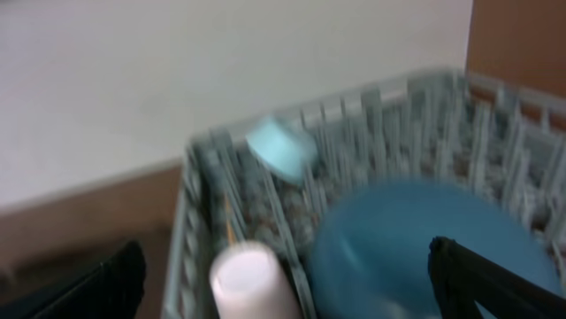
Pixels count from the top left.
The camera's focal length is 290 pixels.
The distance from the camera to point (49, 266) is 17.4 in.
Comparing point (159, 102) and point (562, 206), the smaller distance from the camera belongs to point (562, 206).
In camera coordinates, point (477, 166) has a depth of 15.5 in.
Subtracting the depth of point (320, 213) from that of point (302, 50) gives 7.4 in.
The distance from the camera to point (453, 116) comes out to 18.4 in.
Going straight from point (477, 166) to point (302, 50) covers 14.9 in.
The actual distance between point (320, 213) and point (49, 266) is close to 16.8 in.
